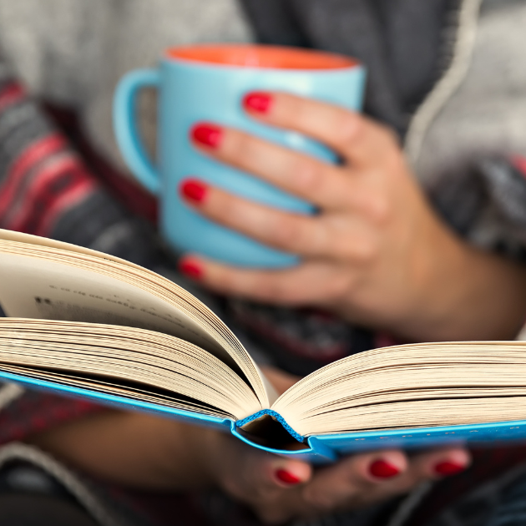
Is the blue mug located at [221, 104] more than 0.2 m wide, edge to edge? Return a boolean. false
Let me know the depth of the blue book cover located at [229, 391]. about 0.327 m
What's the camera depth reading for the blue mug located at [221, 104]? about 0.454 m
